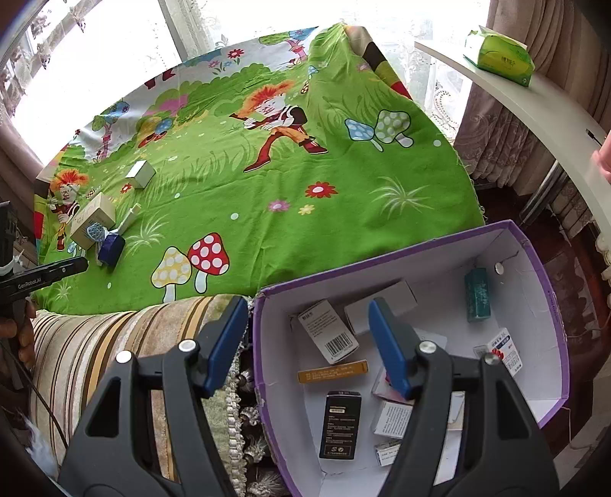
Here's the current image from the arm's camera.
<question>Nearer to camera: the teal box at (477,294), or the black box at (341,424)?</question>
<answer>the black box</answer>
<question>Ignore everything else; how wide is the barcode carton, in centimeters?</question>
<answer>4.0cm</answer>
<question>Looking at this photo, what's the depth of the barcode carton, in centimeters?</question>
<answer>24.7cm</answer>
